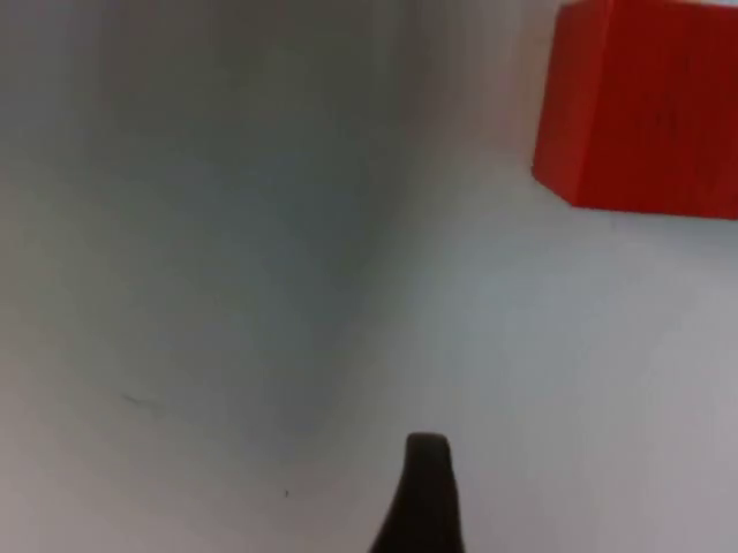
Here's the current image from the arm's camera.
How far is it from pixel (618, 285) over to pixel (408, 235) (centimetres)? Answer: 7.4
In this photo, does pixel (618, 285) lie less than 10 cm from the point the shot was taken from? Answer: No
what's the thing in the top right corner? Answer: It's a red block, partly cut off by the frame.
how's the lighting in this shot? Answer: Dim and uneven, with soft shadow
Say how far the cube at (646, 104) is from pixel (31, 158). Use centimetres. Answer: 18.5
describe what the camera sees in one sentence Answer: A red block sits at the upper right on a plain whitish-grey surface with a broad soft shadow, and a dark gripper tip pokes in from the bottom edge.
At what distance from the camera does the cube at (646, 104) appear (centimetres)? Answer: 17.4
